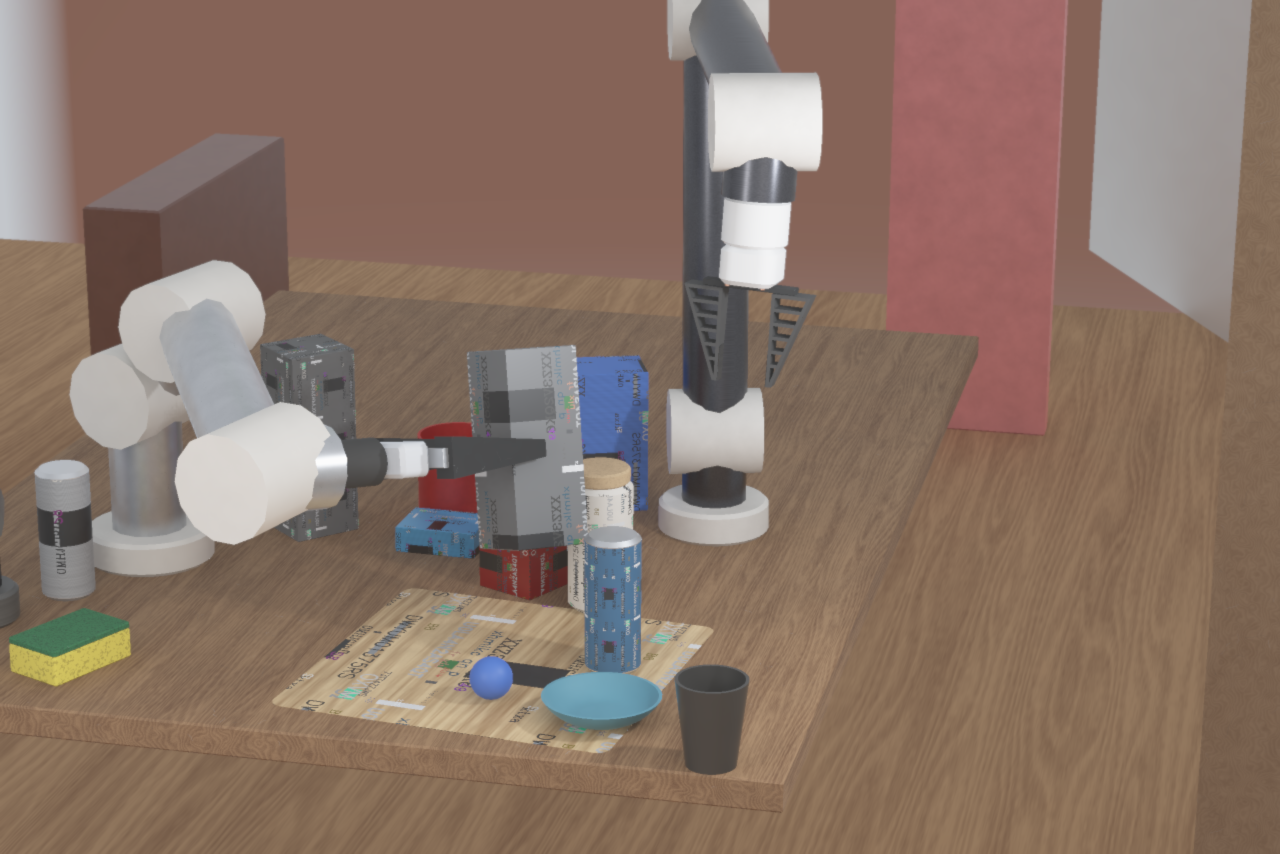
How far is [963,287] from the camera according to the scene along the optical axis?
614.0 centimetres

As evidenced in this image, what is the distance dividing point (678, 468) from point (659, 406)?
1.576ft

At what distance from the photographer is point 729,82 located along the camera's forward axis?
2.65 metres

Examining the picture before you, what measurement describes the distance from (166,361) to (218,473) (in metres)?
0.37

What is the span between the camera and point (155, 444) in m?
2.96

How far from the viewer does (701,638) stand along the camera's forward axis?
2819mm

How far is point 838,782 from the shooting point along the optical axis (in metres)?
4.52

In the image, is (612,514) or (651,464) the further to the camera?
(651,464)

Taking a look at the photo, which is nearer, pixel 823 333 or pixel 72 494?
pixel 72 494

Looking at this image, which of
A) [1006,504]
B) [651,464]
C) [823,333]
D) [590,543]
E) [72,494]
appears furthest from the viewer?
[1006,504]

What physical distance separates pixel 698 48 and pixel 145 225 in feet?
9.44

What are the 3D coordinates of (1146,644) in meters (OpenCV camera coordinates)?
(0.884, 0.380, 5.074)

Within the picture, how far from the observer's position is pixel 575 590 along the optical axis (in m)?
2.87

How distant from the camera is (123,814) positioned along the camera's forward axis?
4.40 metres

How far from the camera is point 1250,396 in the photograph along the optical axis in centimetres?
378.2

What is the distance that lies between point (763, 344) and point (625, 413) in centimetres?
69.2

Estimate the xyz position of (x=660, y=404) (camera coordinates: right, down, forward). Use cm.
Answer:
(2.5, -2.7, 354.7)
